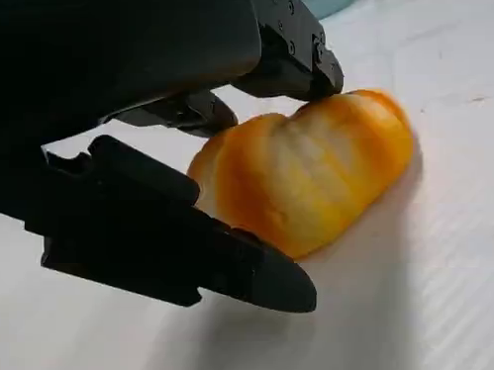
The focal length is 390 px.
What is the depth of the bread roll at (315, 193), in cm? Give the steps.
Physical size: about 5.2 cm
Endpoints: (280, 114), (336, 238)
Size in the image = sqrt((336 - 280)^2 + (238 - 114)^2) = 136 px
Distance = focal length * physical size / size in the image = 390 * 5.2 / 136 = 14.9 cm
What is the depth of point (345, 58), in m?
0.30
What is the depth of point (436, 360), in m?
0.11
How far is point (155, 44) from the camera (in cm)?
6.7
